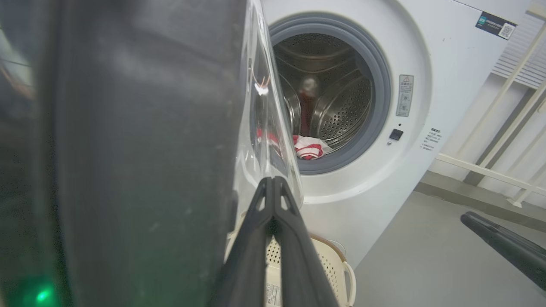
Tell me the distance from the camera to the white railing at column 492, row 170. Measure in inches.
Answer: 50.3
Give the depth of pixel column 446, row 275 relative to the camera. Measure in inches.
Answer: 28.5
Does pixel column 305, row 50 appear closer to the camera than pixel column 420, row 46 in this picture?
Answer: no
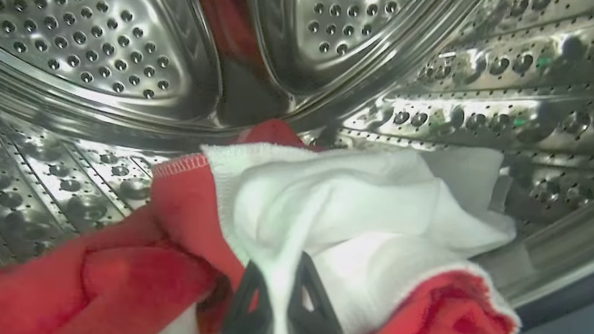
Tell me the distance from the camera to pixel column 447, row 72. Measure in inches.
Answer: 12.3
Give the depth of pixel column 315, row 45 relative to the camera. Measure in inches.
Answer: 12.9
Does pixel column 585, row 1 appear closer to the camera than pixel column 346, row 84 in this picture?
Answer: yes
